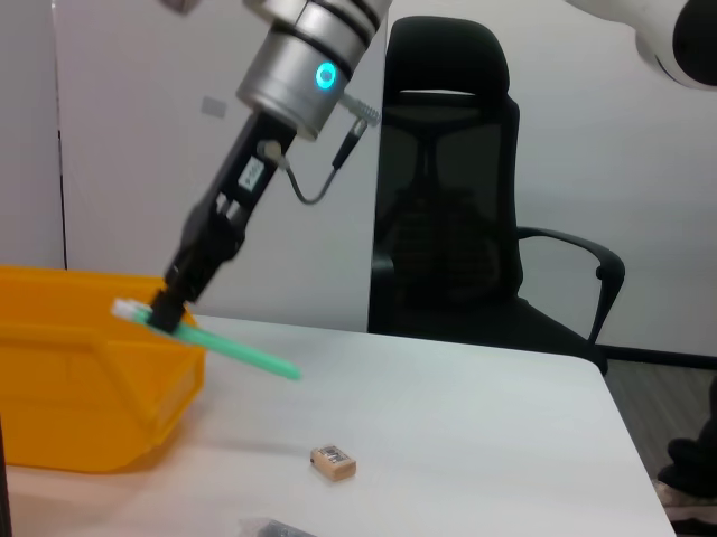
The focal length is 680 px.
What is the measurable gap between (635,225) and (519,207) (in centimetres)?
43.5

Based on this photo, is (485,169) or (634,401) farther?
(634,401)

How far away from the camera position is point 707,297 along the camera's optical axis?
2645 millimetres

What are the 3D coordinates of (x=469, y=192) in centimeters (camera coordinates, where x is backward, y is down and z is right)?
(-187.3, -21.5, 32.7)

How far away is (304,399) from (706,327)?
97.86 inches

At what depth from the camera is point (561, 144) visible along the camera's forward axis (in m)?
2.518

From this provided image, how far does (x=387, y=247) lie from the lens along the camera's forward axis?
6.169 feet

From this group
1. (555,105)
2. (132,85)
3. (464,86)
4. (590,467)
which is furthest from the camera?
(555,105)

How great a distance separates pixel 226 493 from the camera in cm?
49.6

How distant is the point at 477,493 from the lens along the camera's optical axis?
1.680 ft

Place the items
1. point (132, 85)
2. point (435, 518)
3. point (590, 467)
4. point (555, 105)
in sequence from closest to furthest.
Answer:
1. point (435, 518)
2. point (590, 467)
3. point (132, 85)
4. point (555, 105)

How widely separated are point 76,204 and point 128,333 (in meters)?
0.350

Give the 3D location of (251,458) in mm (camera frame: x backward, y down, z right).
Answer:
(-546, 150, -79)

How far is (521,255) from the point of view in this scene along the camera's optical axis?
8.839 feet

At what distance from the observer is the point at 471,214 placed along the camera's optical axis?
1877mm

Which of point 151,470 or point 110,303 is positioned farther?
point 110,303

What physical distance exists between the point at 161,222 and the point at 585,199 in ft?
6.686

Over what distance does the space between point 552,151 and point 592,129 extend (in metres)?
0.154

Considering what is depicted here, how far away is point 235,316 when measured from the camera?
897 mm

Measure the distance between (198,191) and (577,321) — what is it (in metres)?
2.171

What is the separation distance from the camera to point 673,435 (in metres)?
2.249

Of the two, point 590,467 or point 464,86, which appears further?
point 464,86

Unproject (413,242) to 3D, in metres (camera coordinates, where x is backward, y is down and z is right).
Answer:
(-1.876, -0.079, 0.175)
